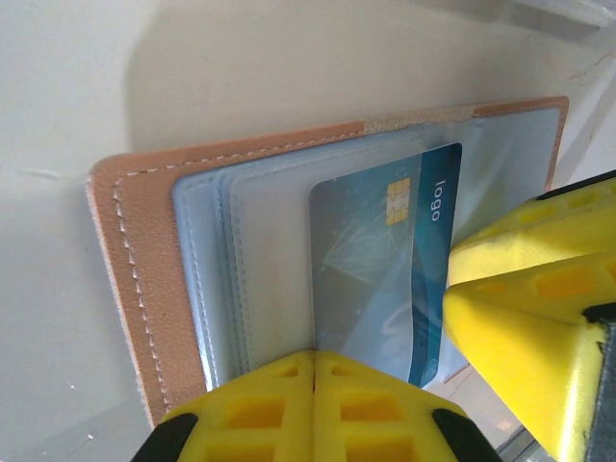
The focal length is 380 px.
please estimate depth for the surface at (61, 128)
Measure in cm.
5.7

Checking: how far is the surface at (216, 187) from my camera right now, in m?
0.066

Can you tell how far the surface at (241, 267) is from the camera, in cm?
7.2

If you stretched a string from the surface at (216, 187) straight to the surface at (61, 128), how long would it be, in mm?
25

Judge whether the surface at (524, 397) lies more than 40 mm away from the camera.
Yes

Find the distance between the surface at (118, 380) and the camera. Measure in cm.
7.5

